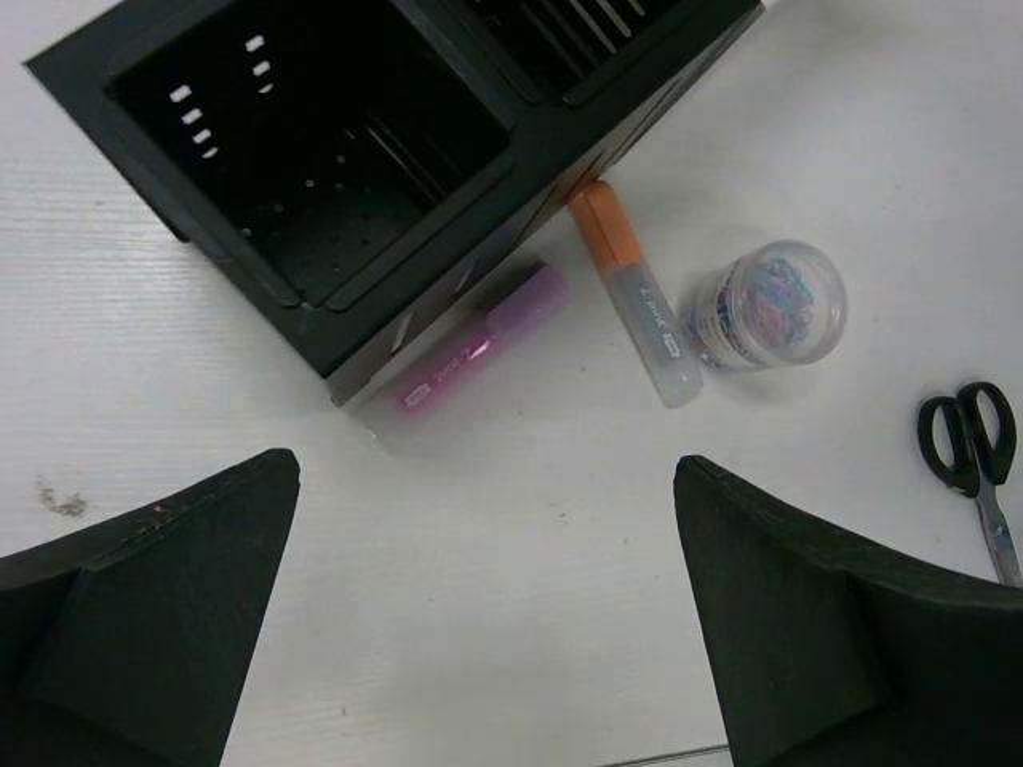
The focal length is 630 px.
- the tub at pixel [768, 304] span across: 7.3 centimeters
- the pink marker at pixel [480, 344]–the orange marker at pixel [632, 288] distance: 8.3 centimeters
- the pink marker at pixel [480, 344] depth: 28.8 centimeters
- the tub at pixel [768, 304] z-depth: 29.3 centimeters
